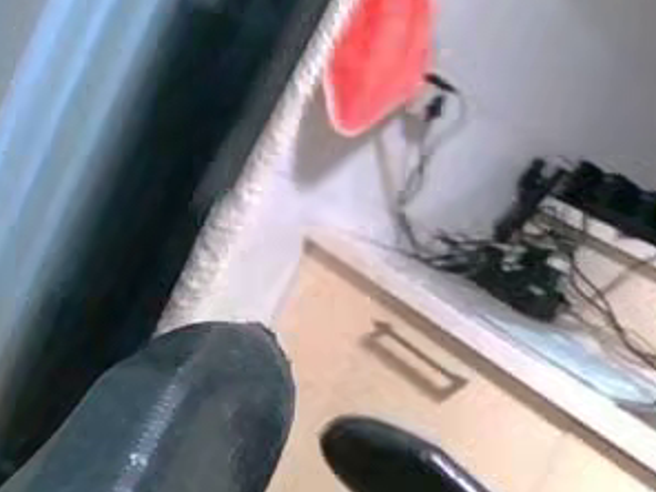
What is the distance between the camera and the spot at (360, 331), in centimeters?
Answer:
106.6cm
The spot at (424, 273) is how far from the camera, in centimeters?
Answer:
109.9cm
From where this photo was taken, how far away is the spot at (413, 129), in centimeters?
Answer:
108.8cm
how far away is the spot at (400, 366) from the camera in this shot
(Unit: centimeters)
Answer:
103.3cm
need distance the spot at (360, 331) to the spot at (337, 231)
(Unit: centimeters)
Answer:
12.5cm
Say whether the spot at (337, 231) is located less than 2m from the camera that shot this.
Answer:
Yes
